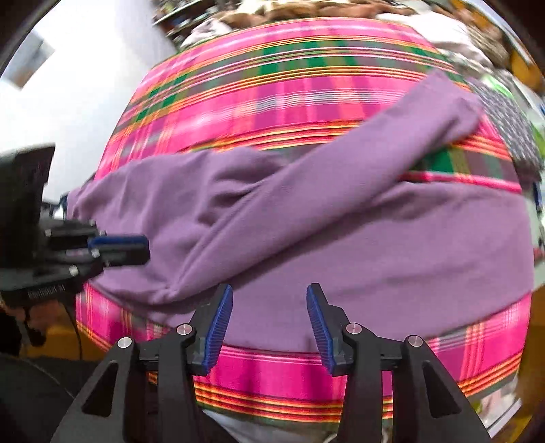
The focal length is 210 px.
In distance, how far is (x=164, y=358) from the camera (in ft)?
0.21

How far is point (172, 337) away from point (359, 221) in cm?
16.2

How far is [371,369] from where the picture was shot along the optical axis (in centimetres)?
5.8

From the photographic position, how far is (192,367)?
0.07 m

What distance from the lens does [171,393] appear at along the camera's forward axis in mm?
48

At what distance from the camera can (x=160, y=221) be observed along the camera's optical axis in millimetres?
220

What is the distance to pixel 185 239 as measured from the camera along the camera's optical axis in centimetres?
20.6

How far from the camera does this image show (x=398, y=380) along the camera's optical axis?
0.200ft

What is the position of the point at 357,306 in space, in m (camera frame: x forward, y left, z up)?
(0.159, -0.072, -0.059)

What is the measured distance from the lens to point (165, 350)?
0.07 meters

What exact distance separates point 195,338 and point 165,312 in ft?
0.51

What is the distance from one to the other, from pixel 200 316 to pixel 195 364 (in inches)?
1.22

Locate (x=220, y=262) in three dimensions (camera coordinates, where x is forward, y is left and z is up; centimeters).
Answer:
(18.0, 4.4, -2.4)

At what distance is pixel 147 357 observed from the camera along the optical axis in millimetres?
67

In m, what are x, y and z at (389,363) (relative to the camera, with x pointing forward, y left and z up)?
(0.068, -0.051, -0.055)
